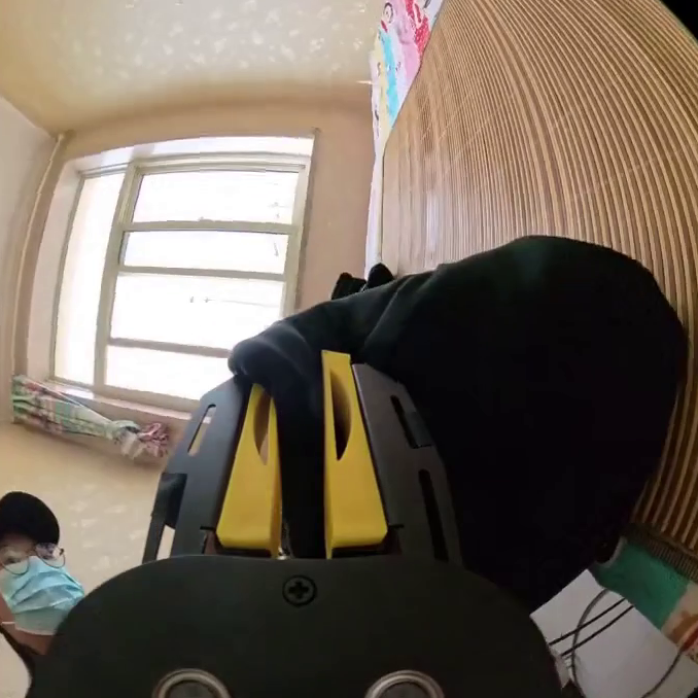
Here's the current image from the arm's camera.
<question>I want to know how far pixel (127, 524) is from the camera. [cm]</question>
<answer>About 94cm from the camera.</answer>
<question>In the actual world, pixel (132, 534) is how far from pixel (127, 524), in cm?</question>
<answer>~8cm</answer>
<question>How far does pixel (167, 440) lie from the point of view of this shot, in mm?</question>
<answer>I'd say 1541mm.</answer>
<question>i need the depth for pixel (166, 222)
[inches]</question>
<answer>Estimated at 66in.</answer>
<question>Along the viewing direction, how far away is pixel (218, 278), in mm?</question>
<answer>I'd estimate 1744mm.</answer>
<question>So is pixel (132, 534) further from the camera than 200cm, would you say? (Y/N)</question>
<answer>N</answer>
